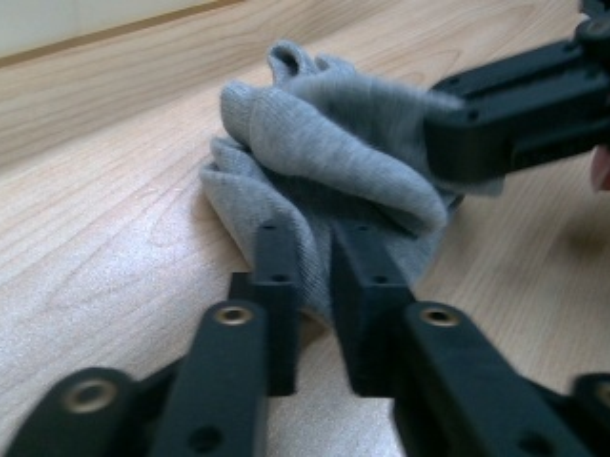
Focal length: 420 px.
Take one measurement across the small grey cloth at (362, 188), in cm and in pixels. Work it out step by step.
Physical size: about 6.5 cm
Edge pixels: (253, 87), (431, 253)
Size in pixels = sqrt((431 - 253)^2 + (253 - 87)^2) = 243 px
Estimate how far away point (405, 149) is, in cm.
11.5
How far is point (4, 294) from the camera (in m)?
0.100
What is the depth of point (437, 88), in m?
0.115
